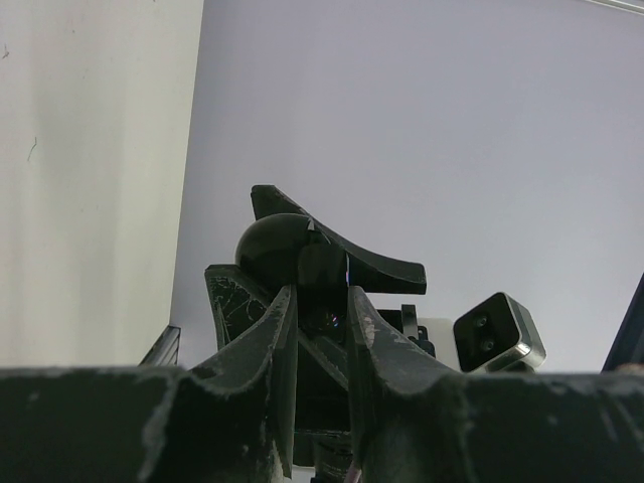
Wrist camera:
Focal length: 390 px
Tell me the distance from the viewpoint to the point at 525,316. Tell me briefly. 230 millimetres from the camera.
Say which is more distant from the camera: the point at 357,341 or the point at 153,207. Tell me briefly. The point at 153,207 is more distant.
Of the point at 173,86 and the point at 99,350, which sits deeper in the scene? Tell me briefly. The point at 173,86, by depth.
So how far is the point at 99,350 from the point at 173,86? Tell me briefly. ~332 millimetres
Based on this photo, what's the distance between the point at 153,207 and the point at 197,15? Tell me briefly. Close to 281 millimetres.
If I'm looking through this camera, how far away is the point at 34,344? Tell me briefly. That's 297 millimetres.
